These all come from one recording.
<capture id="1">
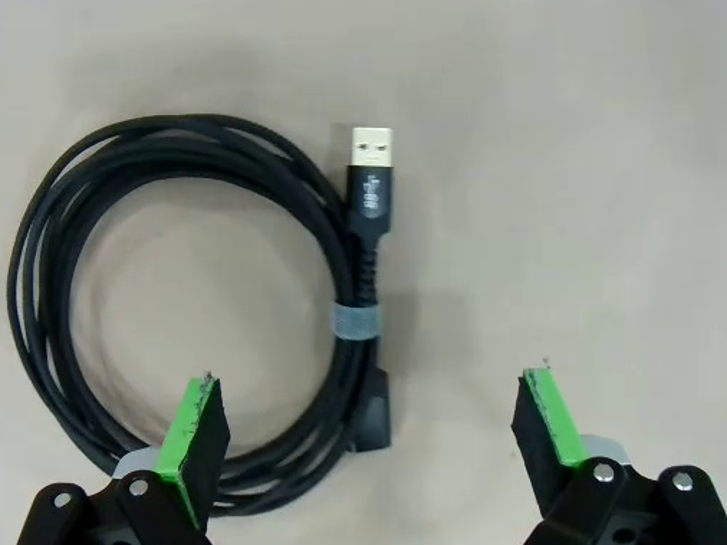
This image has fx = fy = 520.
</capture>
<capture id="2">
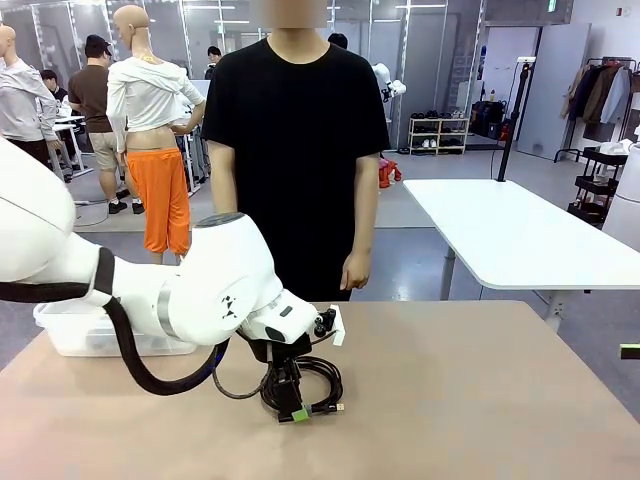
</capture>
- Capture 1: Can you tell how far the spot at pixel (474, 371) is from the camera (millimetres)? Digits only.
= 192
